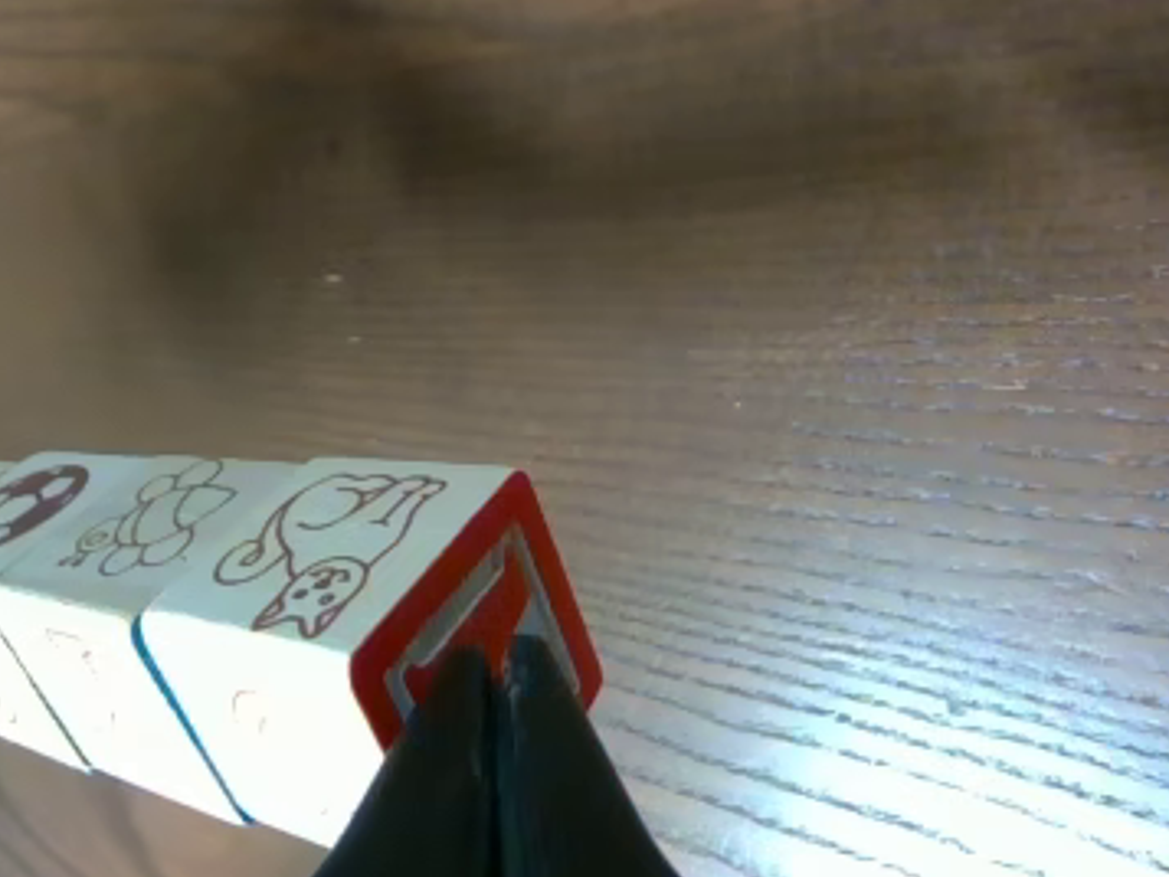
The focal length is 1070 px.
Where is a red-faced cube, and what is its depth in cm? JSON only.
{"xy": [388, 567], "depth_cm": 10.0}
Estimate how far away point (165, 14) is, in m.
0.327
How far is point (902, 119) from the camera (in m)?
0.187
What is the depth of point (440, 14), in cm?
25.6
